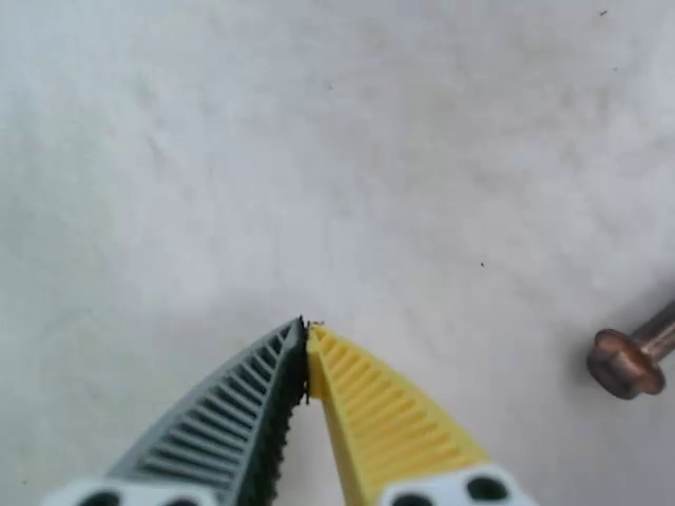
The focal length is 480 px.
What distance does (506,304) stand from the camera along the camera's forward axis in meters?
0.14

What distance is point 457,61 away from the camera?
0.534 ft

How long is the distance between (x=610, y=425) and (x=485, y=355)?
0.04 meters

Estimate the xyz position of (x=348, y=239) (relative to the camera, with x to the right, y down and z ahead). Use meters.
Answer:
(0.003, -0.005, 0.152)

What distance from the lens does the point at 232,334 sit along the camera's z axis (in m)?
0.15

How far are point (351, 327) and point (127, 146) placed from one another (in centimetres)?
10.0

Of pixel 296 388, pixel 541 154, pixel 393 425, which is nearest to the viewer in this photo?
pixel 393 425

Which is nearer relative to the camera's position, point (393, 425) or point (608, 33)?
point (393, 425)

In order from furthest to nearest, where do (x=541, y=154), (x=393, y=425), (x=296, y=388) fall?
1. (x=541, y=154)
2. (x=296, y=388)
3. (x=393, y=425)

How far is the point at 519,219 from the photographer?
0.490 feet

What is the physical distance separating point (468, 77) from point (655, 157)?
2.52 inches

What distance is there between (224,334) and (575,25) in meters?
0.16

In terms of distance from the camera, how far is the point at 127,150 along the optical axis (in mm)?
165

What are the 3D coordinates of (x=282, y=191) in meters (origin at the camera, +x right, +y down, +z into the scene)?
(-0.019, -0.021, 0.158)

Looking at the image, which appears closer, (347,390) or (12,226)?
(347,390)

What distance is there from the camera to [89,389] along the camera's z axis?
0.15m

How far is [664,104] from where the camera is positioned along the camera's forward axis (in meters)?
0.15

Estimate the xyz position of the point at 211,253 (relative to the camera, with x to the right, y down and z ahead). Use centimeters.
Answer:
(-4.1, -0.1, 15.5)

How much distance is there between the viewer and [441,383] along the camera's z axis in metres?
0.14

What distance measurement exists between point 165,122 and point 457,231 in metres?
0.11

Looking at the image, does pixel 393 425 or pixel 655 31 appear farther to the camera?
pixel 655 31

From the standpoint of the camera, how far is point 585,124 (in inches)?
6.07

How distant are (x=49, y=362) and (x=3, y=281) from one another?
1.28 inches
